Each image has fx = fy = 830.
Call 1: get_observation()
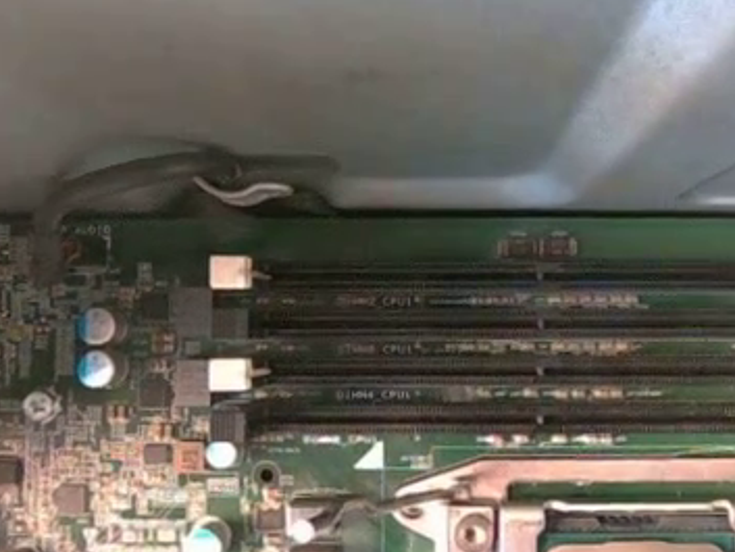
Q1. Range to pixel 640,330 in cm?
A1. Roughly 17.4 centimeters.

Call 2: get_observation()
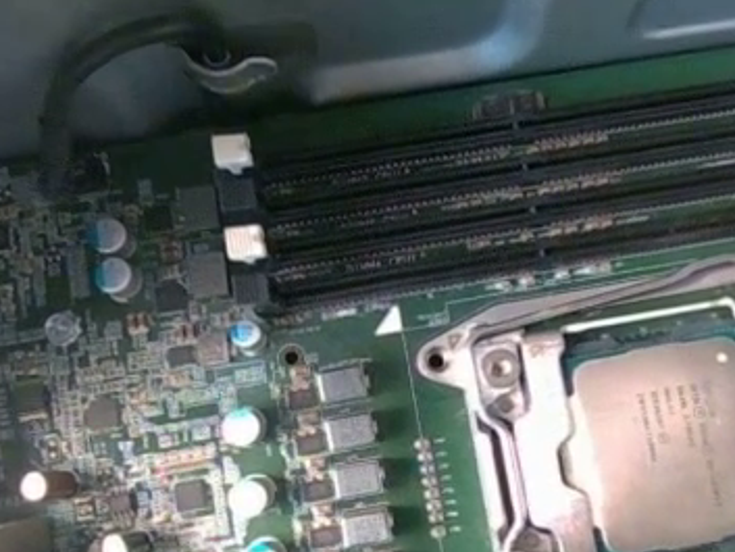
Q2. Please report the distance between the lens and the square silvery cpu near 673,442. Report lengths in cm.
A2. Roughly 17.1 centimeters.

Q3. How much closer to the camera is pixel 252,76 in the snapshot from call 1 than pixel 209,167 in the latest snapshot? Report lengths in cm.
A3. 8.9 centimeters.

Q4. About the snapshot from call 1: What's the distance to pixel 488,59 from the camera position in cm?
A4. Roughly 9.8 centimeters.

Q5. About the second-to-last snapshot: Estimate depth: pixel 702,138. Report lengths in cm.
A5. Roughly 11.5 centimeters.

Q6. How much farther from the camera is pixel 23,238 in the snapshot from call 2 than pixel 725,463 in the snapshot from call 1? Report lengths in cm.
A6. 2.6 centimeters.

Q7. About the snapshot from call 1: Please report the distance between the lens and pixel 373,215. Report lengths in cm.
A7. Roughly 18.5 centimeters.

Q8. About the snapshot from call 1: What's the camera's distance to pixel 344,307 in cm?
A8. Roughly 18.0 centimeters.

